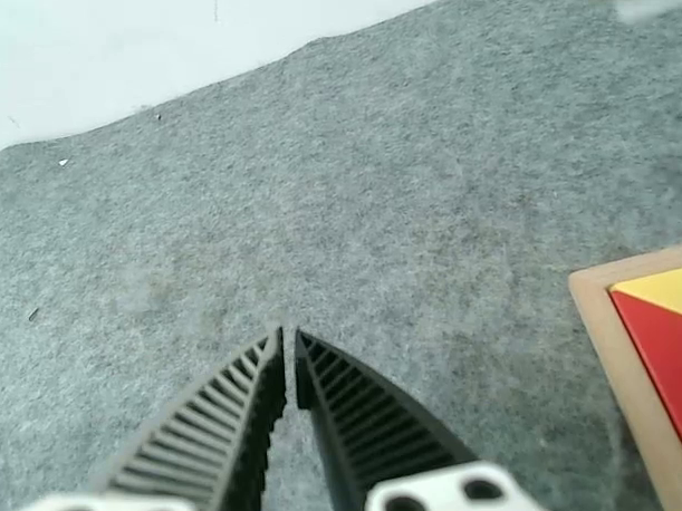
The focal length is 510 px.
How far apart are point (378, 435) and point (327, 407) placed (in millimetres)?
13

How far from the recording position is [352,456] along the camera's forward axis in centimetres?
8.6

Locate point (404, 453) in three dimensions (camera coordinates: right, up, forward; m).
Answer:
(0.011, -0.033, 0.085)

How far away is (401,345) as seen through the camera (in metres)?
0.21

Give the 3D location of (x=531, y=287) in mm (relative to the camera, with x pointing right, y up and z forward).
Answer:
(77, -13, 208)

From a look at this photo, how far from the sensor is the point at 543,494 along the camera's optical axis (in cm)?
16.6

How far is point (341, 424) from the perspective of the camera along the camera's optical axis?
9.4cm

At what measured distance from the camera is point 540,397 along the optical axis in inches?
7.19

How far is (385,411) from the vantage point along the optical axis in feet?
0.31

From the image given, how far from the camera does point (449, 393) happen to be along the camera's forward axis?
0.19 metres

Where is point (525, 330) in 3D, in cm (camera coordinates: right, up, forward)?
(7.1, -2.9, 19.8)

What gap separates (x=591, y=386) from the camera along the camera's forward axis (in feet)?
0.59

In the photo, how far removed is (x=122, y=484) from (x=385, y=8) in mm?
345

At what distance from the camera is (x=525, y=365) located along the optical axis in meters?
0.19
